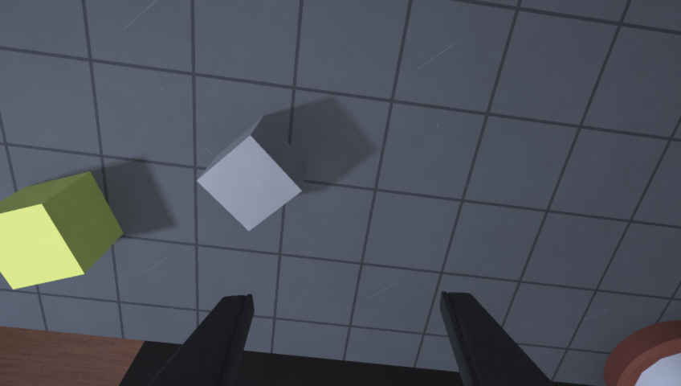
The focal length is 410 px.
### Tell me the distance between the camera and point (x=412, y=246). (Unit: metres) Tell me briefly.
I'd say 0.287 m.

### What depth does the camera see point (x=271, y=185) at, in metres? Tell me briefly.
Looks like 0.223 m.

### Camera-wise, the block at (x=255, y=174) or point (x=564, y=273), which is closer? Tell me briefly.
The nearer one is the block at (x=255, y=174).

### Need depth of point (x=333, y=86) from the camera. (Unit: metres) Tell me briefly.
Roughly 0.241 m.

### Distance of point (x=530, y=250) from the lens, in metres? Tell me briefly.
It's roughly 0.288 m from the lens.

### Range to point (x=385, y=182), in metres? Tell me briefly.
That's 0.267 m.

